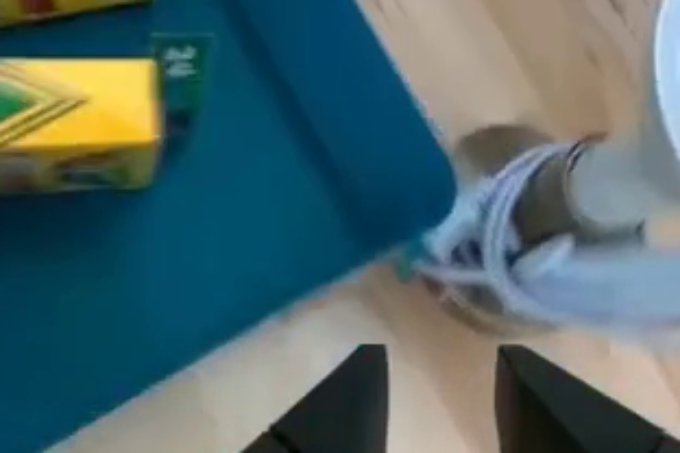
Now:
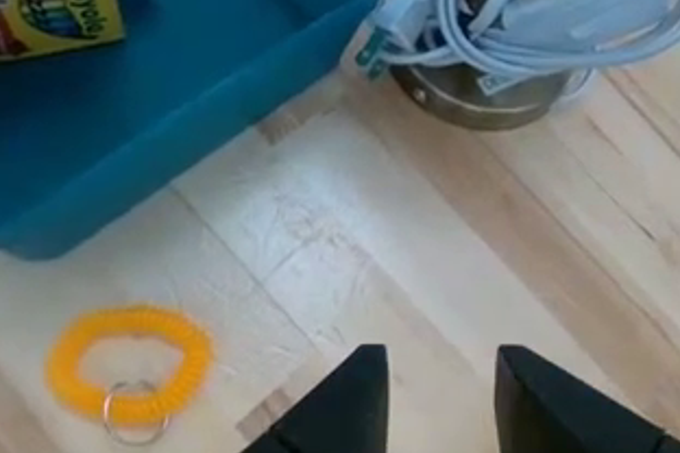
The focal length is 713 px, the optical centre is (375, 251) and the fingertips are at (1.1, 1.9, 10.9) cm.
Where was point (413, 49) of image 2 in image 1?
[447, 261]
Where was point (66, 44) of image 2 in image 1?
[81, 187]
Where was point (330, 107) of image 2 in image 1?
[351, 297]
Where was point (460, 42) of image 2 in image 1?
[501, 275]
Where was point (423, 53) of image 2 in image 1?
[460, 270]
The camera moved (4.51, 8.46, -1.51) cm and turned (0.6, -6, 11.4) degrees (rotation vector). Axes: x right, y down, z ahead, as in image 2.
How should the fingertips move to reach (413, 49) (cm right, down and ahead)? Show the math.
In image 1: (447, 261)
Lens distortion: small
Without the rotation = (447, 261) rotated by (-0.6, 6, -11.4) degrees = (524, 246)
Parallax in y = 246 - 49 = 197 px
Pixels from centre = 246 - 251 = -5 px
Depth = (focal length · move down - pixels from centre · move ahead) / parallax = (713 · 8.46 - (-5) · (-1.51)) / 197 = (6031.98 - 7.55) / 197 = 6024.43 / 197 = 30.6 cm
Right of the camera = (x - centre x) · depth / focal length = (413 - 375) · 30.6 / 713 = 1.6 cm
Down from the camera = (y - centre y) · depth / focal length = (49 - 251) · 30.6 / 713 = -8.7 cm
From the fingertips = (right, down, depth) - fingertips = (1.6, -8.7, 30.6) - (1.1, 1.9, 10.9) = (0.5, -10.6, 19.7) cm
Would the fingertips close on that exact spot? no
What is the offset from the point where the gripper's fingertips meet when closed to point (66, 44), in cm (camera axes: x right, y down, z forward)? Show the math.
In image 1: (81, 187)
Lens distortion: small
Without the rotation = (81, 187) rotated by (-0.6, 6, -11.4) degrees = (159, 247)
Parallax in y = 247 - 44 = 203 px
Pixels from centre = 247 - 251 = -4 px
Depth = (focal length · move down - pixels from centre · move ahead) / parallax = (713 · 8.46 - (-4) · (-1.51)) / 203 = (6031.98 - 6.04) / 203 = 6025.94 / 203 = 29.7 cm
Right of the camera ≈ -13.0 cm
Down from the camera ≈ -8.7 cm
From the fingertips = (right, down, depth) - fingertips = (-13.0, -8.7, 29.7) - (1.1, 1.9, 10.9) = (-14.1, -10.6, 18.8) cm
Would the fingertips close on that exact spot? no
